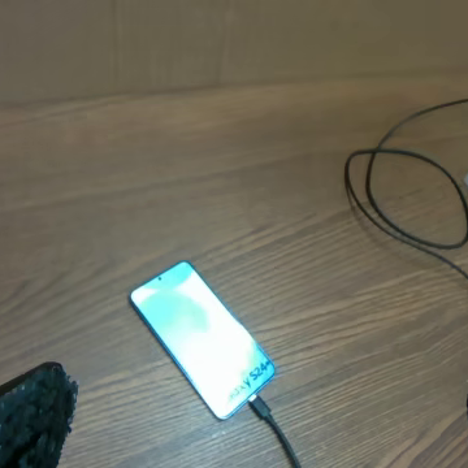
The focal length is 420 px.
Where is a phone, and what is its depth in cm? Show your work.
Pixel: (226, 365)
Edges: (159, 276), (249, 397)
Size in the image = √((249 - 159)² + (397 - 276)²) = 151 px
Physical size ≈ 15.5 cm
Distance = focal length · physical size / size in the image = 420 · 15.5 / 151 = 43.1 cm
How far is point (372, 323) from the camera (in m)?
0.496
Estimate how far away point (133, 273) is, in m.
0.454
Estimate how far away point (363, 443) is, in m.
0.419
